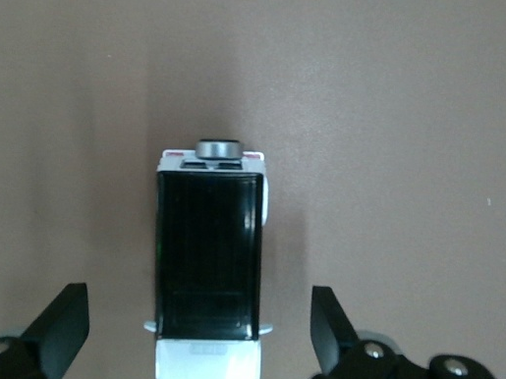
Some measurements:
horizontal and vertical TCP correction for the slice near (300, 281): Not in frame
